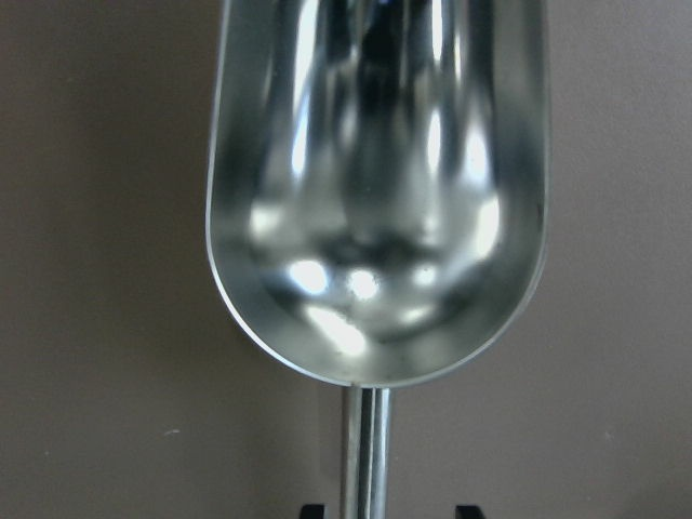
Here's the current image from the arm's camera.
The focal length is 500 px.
| the point at <238, 407> camera depth (cm) | 21.2 |
| farther from lens, the point at <9, 102> or the point at <94, 372> | point at <94, 372> |
| range to the point at <641, 170> (cm) | 18.8 |
